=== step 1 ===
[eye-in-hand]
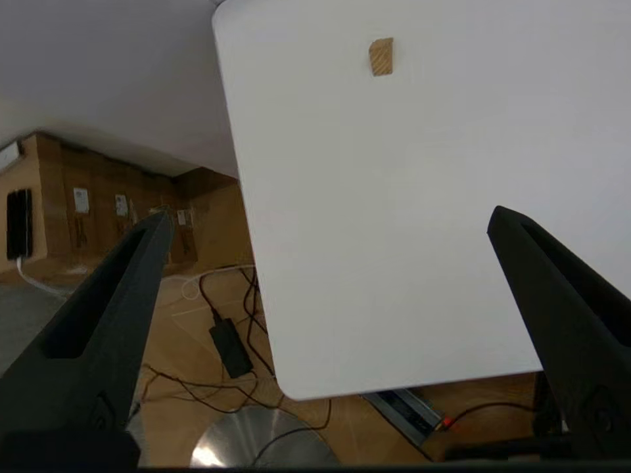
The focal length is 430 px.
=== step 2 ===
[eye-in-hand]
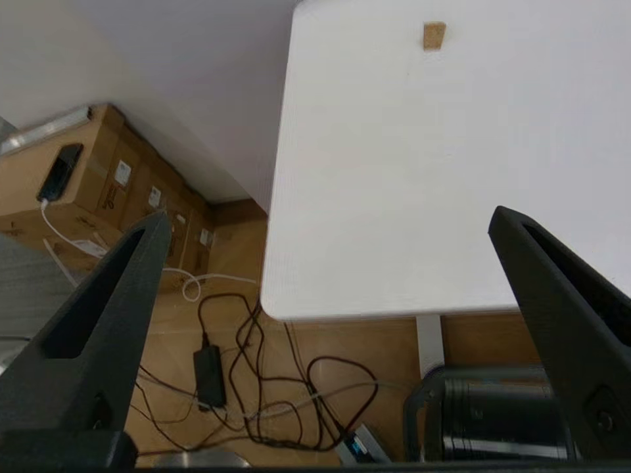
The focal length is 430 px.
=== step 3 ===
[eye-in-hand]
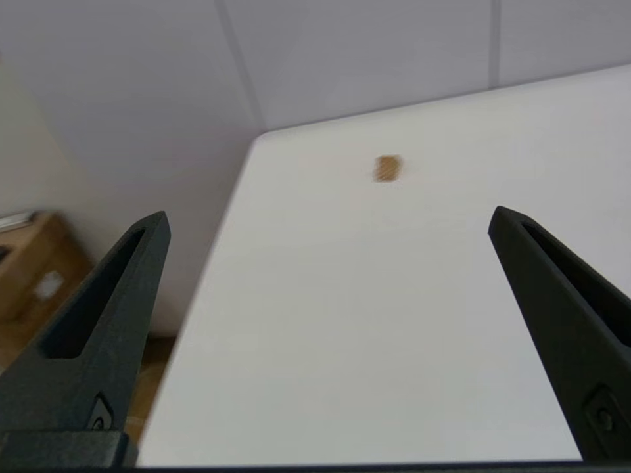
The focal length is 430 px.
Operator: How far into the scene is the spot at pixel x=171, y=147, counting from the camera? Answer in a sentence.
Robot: The range from the camera to the spot at pixel x=171, y=147 is 82.2 cm.
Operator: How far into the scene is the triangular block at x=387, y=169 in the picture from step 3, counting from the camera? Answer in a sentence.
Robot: Along the camera's viewing axis, the triangular block at x=387, y=169 in the picture from step 3 is 57.8 cm out.
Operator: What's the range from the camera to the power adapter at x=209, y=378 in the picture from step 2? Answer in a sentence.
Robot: The range from the camera to the power adapter at x=209, y=378 in the picture from step 2 is 133.0 cm.
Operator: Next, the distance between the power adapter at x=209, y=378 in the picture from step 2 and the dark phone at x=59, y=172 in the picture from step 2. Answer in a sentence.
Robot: Taking depth into account, the power adapter at x=209, y=378 in the picture from step 2 and the dark phone at x=59, y=172 in the picture from step 2 are 74.1 cm apart.
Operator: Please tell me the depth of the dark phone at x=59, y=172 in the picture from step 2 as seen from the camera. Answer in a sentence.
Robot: The distance from the camera to the dark phone at x=59, y=172 in the picture from step 2 is 103.3 cm.
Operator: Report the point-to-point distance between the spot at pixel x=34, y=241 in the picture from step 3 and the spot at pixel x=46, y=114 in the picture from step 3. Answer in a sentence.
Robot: The spot at pixel x=34, y=241 in the picture from step 3 and the spot at pixel x=46, y=114 in the picture from step 3 are 34.5 cm apart.
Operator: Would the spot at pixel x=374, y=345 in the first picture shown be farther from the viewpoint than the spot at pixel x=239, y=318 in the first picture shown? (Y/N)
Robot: N
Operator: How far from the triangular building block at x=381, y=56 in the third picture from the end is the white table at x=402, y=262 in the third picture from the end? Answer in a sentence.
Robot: The actual distance between the white table at x=402, y=262 in the third picture from the end and the triangular building block at x=381, y=56 in the third picture from the end is close to 25.6 cm.
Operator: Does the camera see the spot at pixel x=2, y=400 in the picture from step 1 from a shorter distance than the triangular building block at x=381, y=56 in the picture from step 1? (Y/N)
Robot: Y
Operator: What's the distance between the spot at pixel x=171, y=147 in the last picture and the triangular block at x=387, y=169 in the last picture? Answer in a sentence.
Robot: The straight-line distance between the spot at pixel x=171, y=147 in the last picture and the triangular block at x=387, y=169 in the last picture is 45.7 cm.
